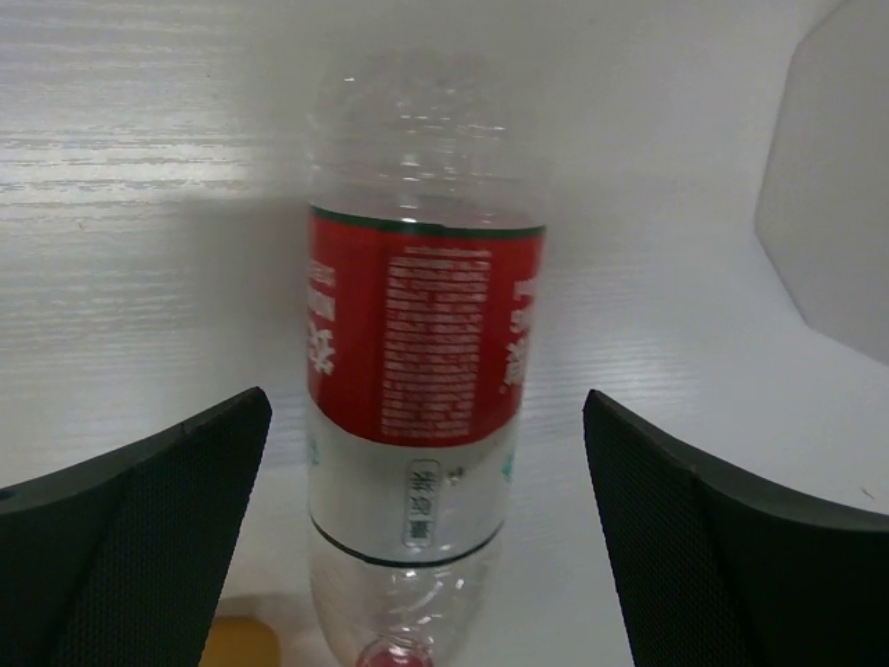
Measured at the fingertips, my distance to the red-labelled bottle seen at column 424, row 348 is 3.2 centimetres.
